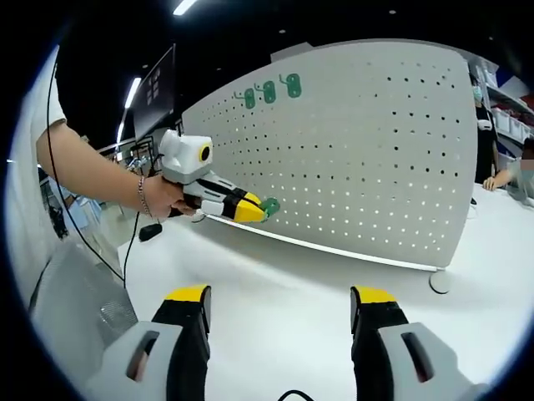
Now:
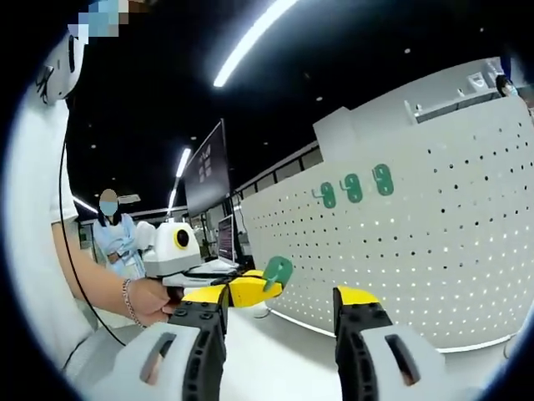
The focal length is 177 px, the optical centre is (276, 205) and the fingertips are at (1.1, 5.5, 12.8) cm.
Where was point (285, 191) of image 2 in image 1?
[217, 99]
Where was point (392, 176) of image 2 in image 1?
[301, 83]
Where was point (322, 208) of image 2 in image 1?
[244, 109]
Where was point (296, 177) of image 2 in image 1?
[227, 86]
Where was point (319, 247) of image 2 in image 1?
[241, 143]
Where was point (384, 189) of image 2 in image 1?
[293, 92]
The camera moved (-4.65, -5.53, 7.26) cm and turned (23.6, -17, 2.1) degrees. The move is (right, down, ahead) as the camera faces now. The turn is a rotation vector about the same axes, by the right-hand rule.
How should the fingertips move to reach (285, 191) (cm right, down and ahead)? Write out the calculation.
In image 1: (217, 99)
Lens distortion: too large to triangulate
Depth ≈ 37.9 cm
Right of the camera = (x − centre x) × depth ÷ focal length = (285 − 276) × 37.9 ÷ 177 = 1.9 cm
Down from the camera = (y − centre y) × depth ÷ focal length = (191 − 205) × 37.9 ÷ 177 = -3.0 cm
Offset = (right, down, depth) − fingertips = (1.9, -3.0, 37.9) − (1.1, 5.5, 12.8) = (0.8, -8.5, 25.1) cm
Between the fingers? no
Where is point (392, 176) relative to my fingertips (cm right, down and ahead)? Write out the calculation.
In image 1: (301, 83)
Lens distortion: too large to triangulate
Depth ≈ 20.4 cm
Right of the camera ≈ 16.0 cm
Down from the camera ≈ -4.0 cm
Offset = (right, down, depth) − fingertips = (16.0, -4.0, 20.4) − (1.1, 5.5, 12.8) = (14.9, -9.5, 7.6) cm
Between the fingers? no
